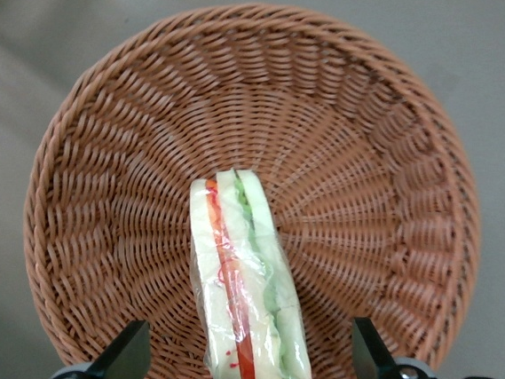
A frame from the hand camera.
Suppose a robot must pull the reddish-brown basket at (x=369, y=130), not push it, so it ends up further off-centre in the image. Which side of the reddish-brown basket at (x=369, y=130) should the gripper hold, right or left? Right.
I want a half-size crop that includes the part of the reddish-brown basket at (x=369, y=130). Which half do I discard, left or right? Left.
